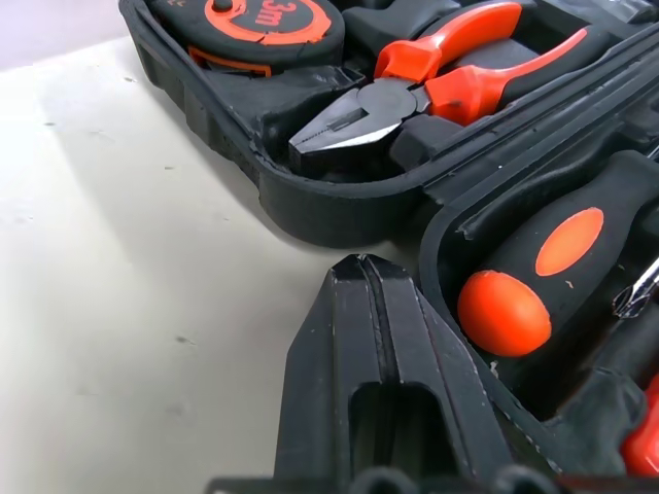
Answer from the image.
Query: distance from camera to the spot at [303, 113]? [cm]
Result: 11.5 centimeters.
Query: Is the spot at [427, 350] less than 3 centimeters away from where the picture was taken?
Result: No.
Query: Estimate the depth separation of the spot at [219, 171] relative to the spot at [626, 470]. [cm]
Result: 5.6 centimeters.
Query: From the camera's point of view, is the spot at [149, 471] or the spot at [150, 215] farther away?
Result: The spot at [150, 215].
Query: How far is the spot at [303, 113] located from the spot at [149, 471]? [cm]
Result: 9.4 centimeters.
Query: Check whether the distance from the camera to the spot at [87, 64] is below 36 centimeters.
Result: Yes.
